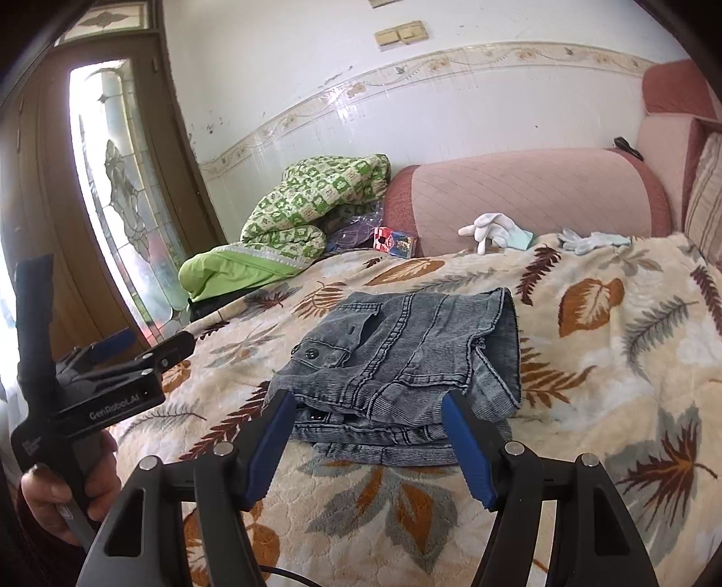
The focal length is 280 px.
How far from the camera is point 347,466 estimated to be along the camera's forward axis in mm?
219

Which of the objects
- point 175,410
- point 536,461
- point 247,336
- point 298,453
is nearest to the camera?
point 536,461

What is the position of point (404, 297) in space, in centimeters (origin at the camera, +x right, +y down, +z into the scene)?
(4.5, -2.4, 32.6)

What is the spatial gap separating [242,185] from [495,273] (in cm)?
115.7

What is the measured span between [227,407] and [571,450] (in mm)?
392

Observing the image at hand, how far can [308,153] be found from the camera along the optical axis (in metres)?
0.906

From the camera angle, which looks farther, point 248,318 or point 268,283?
point 268,283

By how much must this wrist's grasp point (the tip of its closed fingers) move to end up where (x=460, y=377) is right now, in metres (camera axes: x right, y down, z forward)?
(0.069, 0.008, 0.067)

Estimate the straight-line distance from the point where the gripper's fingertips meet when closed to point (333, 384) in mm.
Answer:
95

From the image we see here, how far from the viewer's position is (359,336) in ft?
1.010

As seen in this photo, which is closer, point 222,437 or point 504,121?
point 222,437

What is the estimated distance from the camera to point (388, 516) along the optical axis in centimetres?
16.7

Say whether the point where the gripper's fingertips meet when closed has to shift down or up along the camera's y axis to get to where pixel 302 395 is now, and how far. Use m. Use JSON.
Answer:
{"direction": "down", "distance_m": 0.029}

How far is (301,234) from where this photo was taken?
2.269 ft

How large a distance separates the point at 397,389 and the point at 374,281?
0.377m

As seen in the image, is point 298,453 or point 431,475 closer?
point 431,475

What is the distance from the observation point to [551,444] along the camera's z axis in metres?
0.171

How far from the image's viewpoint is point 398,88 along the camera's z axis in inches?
26.33

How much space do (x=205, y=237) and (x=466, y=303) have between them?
4.018ft

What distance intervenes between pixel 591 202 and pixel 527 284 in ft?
1.086

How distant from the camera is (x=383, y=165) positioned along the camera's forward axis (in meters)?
0.682

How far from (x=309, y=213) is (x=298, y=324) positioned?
34.9cm

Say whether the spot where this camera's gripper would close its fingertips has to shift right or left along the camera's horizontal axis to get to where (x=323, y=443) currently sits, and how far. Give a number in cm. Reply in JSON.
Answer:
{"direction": "left", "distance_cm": 3.9}

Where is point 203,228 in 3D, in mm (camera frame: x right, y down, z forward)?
(-751, -416, 1072)

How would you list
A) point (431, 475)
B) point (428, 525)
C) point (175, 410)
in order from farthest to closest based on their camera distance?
point (175, 410), point (431, 475), point (428, 525)

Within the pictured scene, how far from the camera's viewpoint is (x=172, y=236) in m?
0.937

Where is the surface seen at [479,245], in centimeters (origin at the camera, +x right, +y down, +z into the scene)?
(24.4, -15.7, 55.3)
